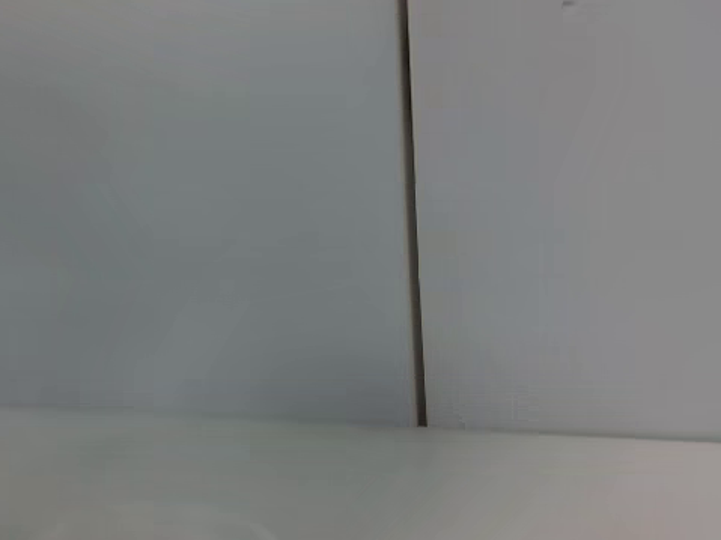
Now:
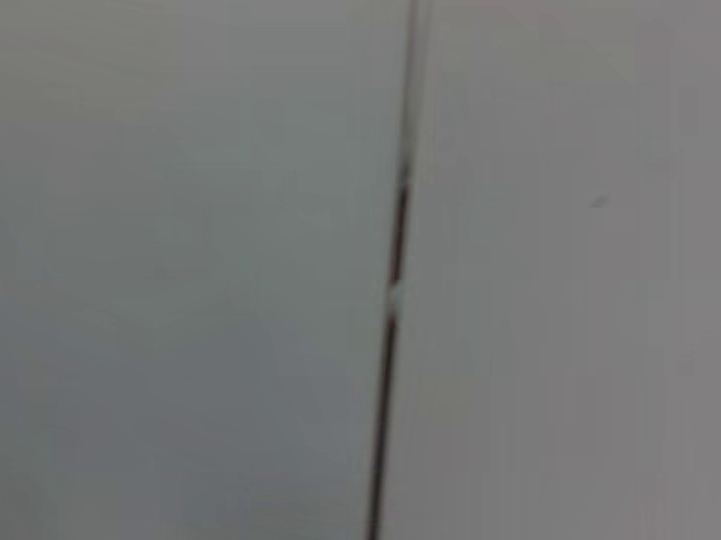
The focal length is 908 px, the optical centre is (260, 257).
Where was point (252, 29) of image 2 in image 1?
out of view
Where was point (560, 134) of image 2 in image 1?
out of view
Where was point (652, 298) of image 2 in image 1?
[615, 86]
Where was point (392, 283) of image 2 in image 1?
[402, 116]
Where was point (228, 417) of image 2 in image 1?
[293, 247]
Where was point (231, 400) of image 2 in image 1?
[293, 234]
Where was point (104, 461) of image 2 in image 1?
[208, 297]
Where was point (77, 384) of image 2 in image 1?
[178, 241]
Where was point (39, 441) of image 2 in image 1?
[159, 290]
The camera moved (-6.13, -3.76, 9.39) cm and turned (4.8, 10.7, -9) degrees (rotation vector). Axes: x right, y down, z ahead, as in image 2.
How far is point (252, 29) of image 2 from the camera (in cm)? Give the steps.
Match in image 1: out of view, so can't triangulate
Depth ≈ 37.5 cm
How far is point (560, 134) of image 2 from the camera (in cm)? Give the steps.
Match in image 1: out of view, so can't triangulate
Depth ≈ 35.3 cm
